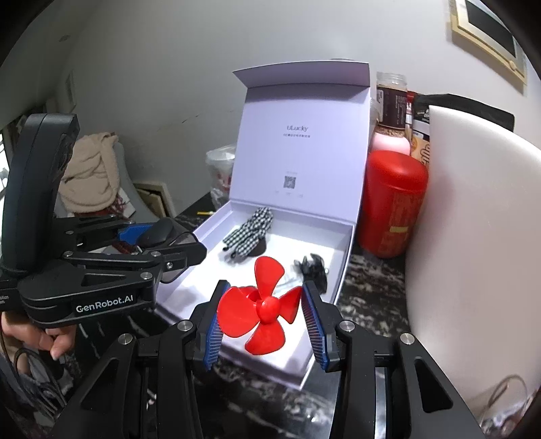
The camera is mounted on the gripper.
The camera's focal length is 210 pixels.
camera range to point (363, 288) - 26.5 centimetres
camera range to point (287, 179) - 32.1 centimetres
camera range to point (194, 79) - 50.5 centimetres
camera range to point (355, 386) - 4.3 centimetres
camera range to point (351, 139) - 26.9 centimetres
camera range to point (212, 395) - 16.9 centimetres
